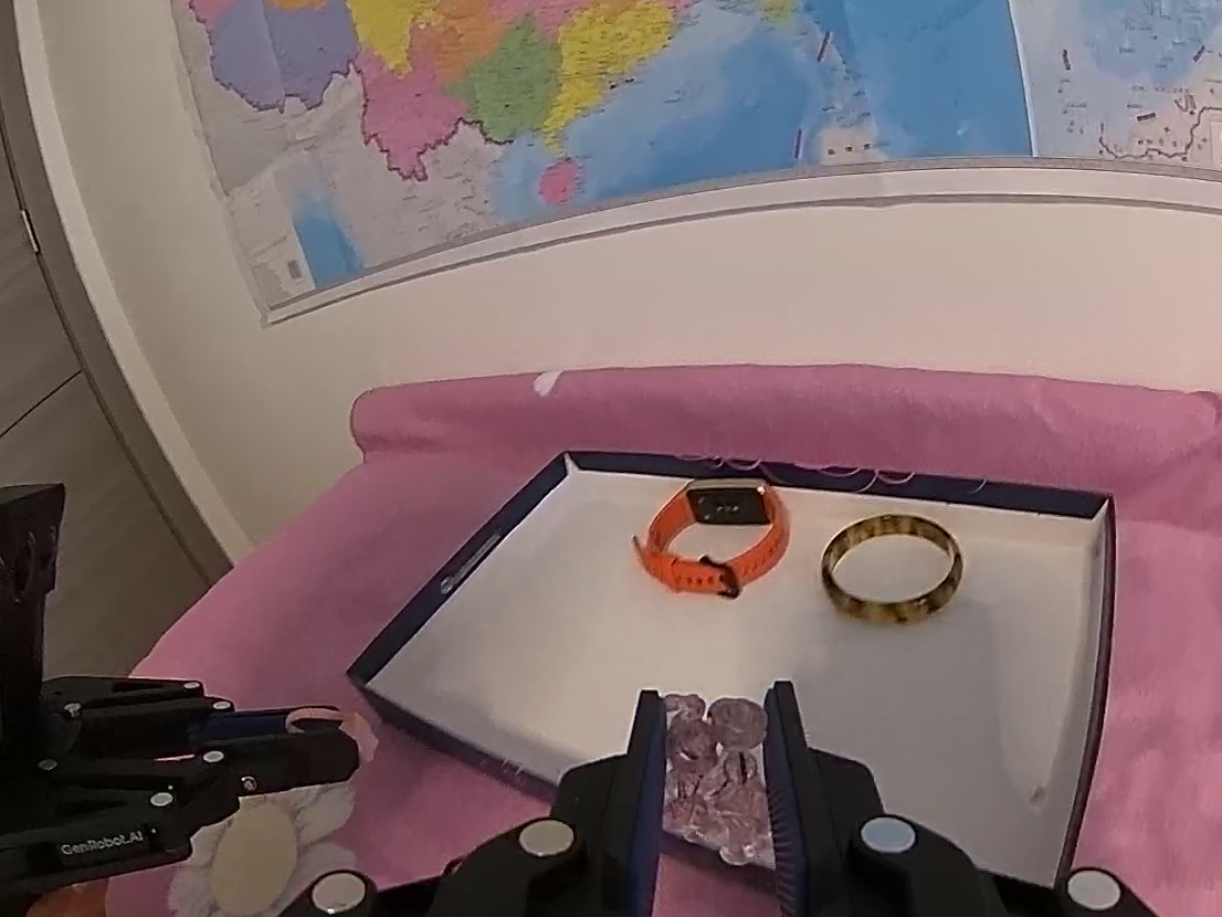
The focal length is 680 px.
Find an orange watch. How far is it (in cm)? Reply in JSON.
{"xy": [720, 499], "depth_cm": 33.4}
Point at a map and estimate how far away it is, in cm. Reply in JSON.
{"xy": [463, 10], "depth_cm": 31.1}
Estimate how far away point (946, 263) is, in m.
0.31
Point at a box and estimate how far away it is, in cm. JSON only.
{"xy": [525, 654], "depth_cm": 30.7}
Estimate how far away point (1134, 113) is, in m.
0.21
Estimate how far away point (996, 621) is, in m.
0.25
